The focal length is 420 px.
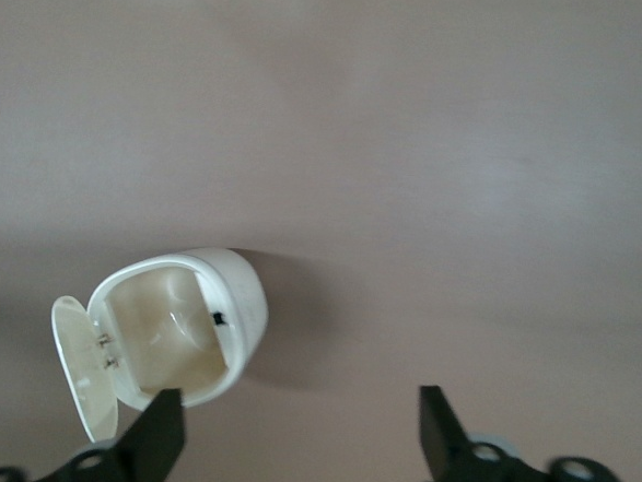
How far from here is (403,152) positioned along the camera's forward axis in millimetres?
458

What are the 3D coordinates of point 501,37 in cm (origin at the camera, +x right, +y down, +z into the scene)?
(19.1, -21.5, 43.7)

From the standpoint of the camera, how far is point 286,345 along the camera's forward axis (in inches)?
19.39

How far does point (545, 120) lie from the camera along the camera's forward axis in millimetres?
439

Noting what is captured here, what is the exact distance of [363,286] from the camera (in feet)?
1.564

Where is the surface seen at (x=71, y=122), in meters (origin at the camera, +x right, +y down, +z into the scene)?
(-0.290, -0.138, 0.494)

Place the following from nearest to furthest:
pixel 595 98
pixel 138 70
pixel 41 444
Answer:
pixel 595 98 < pixel 138 70 < pixel 41 444

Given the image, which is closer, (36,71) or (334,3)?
(334,3)

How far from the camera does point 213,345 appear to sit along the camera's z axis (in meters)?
0.441

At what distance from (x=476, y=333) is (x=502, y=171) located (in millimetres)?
183

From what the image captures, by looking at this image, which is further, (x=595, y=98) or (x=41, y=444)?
(x=41, y=444)

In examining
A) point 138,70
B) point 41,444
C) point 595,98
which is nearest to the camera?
point 595,98

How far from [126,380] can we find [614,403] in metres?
0.511

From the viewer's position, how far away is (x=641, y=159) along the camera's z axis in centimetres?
43.3

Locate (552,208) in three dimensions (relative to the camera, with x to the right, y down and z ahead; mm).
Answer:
(251, -35, 447)

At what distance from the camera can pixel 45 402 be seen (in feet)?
1.742

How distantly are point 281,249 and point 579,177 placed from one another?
333mm

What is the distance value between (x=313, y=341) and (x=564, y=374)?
286mm

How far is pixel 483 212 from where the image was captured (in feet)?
1.493

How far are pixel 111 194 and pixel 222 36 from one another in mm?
222

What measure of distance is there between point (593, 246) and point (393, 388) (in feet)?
0.890

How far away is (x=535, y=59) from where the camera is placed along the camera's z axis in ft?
1.427
